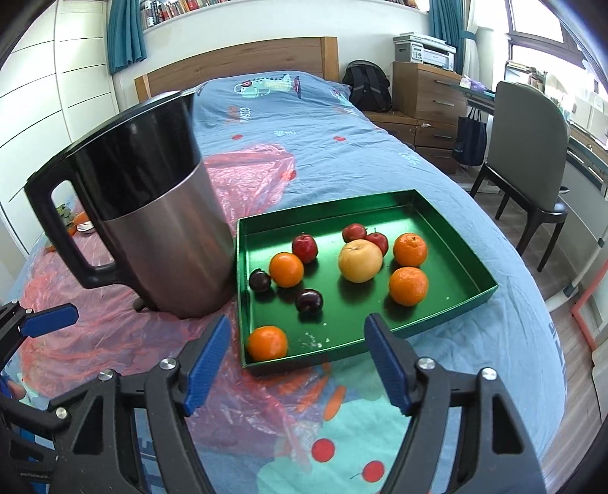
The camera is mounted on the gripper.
Operator: Which side of the yellow apple is the steel-and-black kettle not on, left or right?
Robot: Right
Operator: If you widened the canvas to add room next to the yellow apple on the side away from the steel-and-black kettle, which edge would you extend, right or left?
Robot: Right
Operator: Making a collage where they overlap and the real depth order is kept, which of the steel-and-black kettle or the yellow apple goes behind?
Robot: The yellow apple
Operator: Someone says the steel-and-black kettle is farther from the camera than the yellow apple. Are they right?
Robot: No
Operator: Is the right half of the image free of the part of the shallow green metal tray at pixel (x=461, y=284)?
Robot: No
